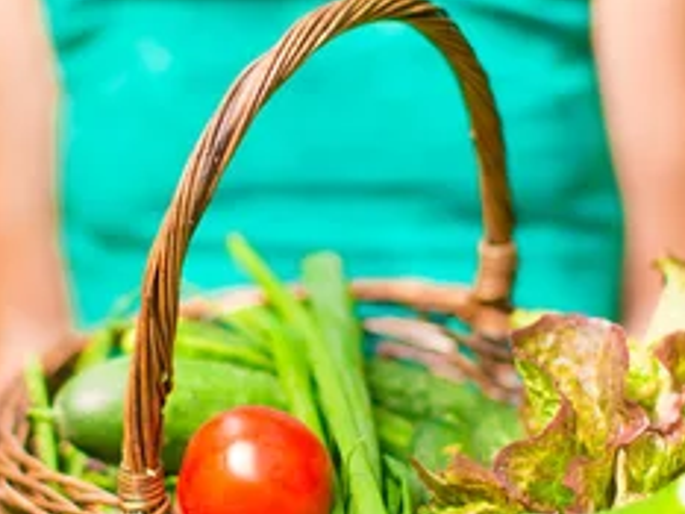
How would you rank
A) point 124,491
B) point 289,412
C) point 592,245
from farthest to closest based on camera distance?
point 592,245
point 289,412
point 124,491

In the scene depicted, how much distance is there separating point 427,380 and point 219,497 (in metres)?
0.23

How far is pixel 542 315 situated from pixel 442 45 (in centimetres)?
15

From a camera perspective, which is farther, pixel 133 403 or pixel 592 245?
pixel 592 245

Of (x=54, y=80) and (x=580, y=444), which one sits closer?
(x=580, y=444)

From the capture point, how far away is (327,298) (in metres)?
1.11

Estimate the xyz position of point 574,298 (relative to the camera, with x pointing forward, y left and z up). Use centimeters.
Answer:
(126, -15, -3)

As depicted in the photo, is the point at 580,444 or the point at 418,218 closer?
the point at 580,444

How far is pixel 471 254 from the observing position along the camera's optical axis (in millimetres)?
1252

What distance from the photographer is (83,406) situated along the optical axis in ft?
3.37

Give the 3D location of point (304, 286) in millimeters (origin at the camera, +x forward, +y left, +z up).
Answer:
(1162, 23, -18)

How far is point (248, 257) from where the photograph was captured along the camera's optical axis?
1156 mm

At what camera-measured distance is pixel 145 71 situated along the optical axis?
4.08ft

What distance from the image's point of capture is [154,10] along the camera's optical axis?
4.10 ft

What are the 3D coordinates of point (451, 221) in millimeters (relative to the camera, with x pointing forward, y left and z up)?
(1245, -69, 22)

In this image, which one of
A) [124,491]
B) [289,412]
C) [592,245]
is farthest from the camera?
[592,245]

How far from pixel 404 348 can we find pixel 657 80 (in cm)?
23

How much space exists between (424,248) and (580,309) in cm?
11

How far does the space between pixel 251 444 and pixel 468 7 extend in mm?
405

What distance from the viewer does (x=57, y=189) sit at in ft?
4.48

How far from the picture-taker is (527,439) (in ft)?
3.02

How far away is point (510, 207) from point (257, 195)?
21 cm

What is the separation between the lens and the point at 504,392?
3.74 ft
